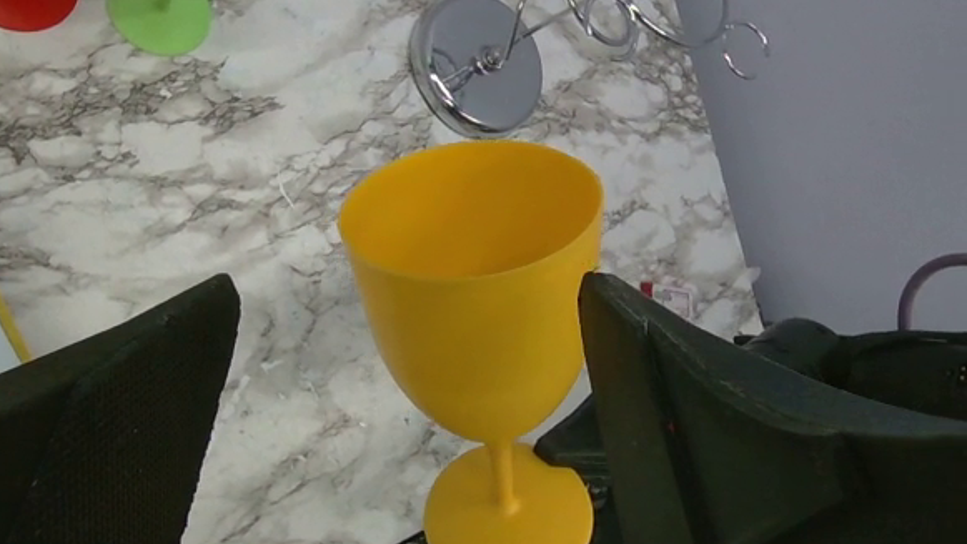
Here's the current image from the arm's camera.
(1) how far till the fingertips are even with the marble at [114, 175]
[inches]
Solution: 9.3 inches
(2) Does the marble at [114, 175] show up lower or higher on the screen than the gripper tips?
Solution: higher
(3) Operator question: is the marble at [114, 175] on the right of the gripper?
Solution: nope
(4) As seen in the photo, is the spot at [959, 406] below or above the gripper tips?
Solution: below
